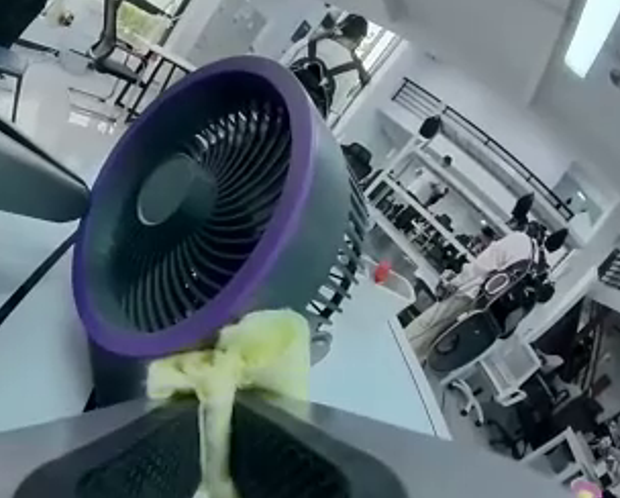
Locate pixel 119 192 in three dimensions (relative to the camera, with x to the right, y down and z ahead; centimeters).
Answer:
(-10.8, -3.3, 15.2)

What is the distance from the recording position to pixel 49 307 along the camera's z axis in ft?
0.53

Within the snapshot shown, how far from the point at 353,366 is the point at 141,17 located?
4.78m

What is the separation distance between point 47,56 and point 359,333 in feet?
14.15

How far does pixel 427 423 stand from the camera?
17.16 inches

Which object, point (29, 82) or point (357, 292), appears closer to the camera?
point (357, 292)

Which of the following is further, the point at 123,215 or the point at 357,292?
the point at 357,292

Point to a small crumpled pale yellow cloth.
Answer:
[223, 378]

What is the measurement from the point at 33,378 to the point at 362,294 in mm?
391

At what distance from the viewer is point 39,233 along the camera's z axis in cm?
18.8

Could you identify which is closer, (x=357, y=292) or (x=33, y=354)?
(x=33, y=354)

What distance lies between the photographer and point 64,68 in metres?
2.39

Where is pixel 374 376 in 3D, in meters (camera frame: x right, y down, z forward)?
(0.093, 0.173, 0.422)

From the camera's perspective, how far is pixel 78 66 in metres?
2.54

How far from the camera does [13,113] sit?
4.437ft

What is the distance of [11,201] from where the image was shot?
0.10 meters

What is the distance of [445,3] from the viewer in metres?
2.72

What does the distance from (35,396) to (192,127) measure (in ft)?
0.60
